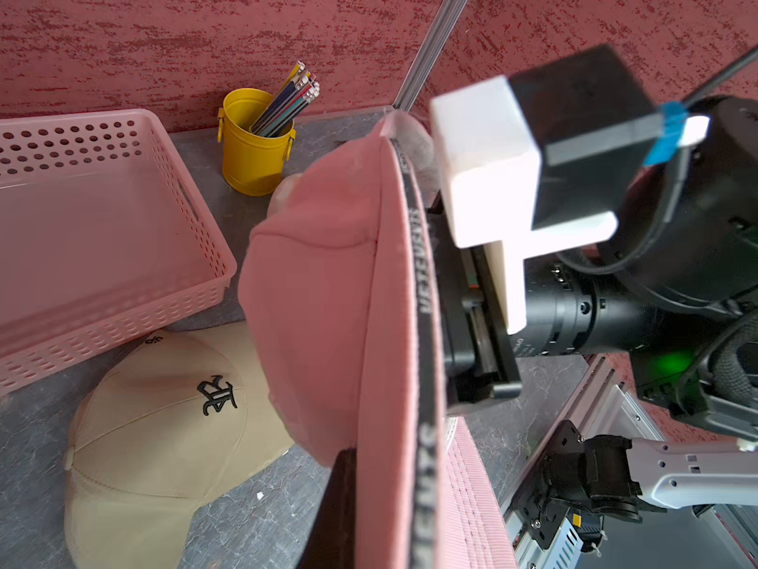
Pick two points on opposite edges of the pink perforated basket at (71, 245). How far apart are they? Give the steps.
Actual span ≈ 26.6 cm
Opposite edges: (57, 115), (76, 362)
Apparent span = √((76 - 57)² + (362 - 115)²) = 248 px
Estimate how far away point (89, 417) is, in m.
0.265
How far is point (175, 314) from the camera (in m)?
0.381
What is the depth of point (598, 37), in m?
0.530
